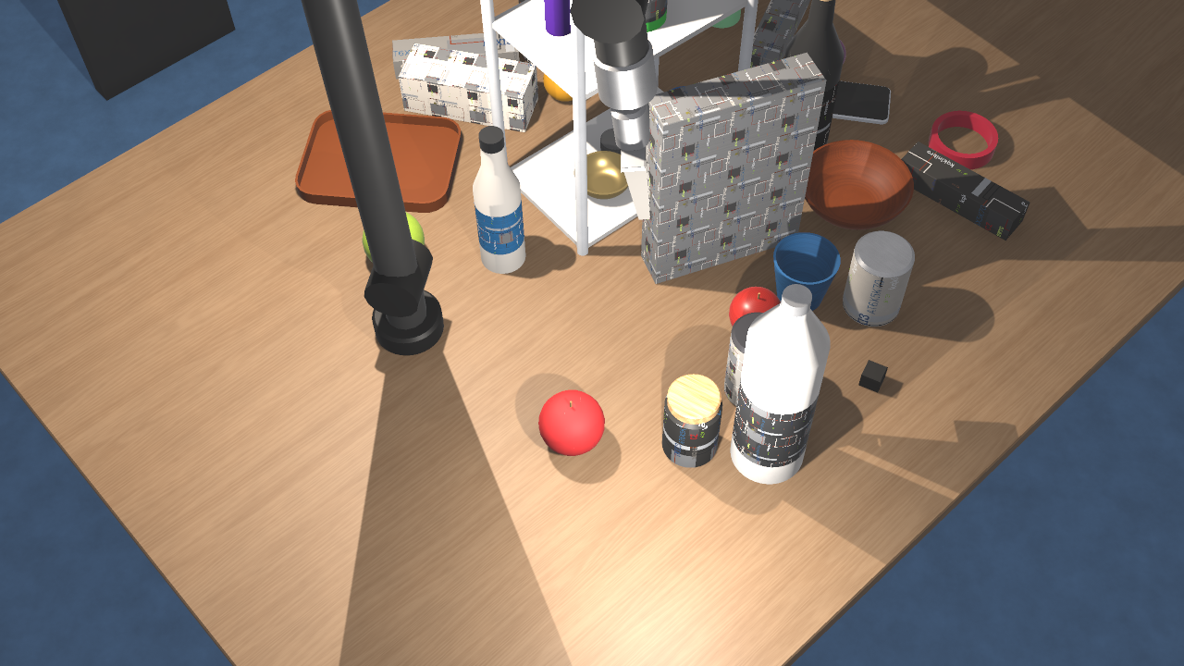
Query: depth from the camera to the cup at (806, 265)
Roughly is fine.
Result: 1.7 m
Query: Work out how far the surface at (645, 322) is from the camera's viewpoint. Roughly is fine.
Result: 1.7 m
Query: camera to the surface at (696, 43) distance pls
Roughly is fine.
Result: 2.0 m
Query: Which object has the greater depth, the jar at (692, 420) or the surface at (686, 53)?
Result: the surface at (686, 53)
